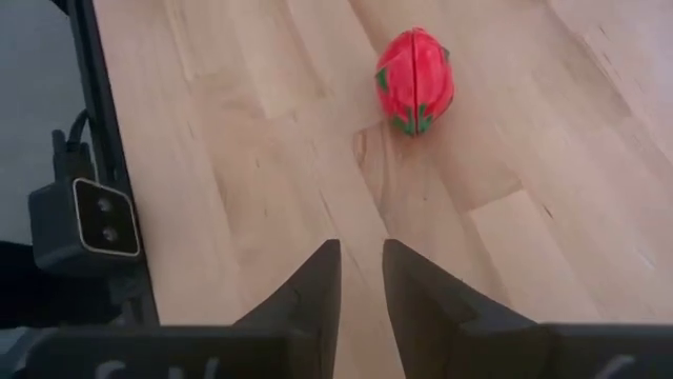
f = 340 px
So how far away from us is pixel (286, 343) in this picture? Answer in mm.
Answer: about 35 millimeters
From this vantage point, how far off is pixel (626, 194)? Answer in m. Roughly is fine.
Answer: about 0.21 meters
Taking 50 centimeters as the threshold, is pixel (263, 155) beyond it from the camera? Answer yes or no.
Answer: no
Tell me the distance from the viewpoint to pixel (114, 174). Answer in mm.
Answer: about 239 millimeters
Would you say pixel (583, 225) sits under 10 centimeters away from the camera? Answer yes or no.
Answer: no
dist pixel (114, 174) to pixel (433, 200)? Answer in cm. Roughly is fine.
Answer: about 22 centimeters
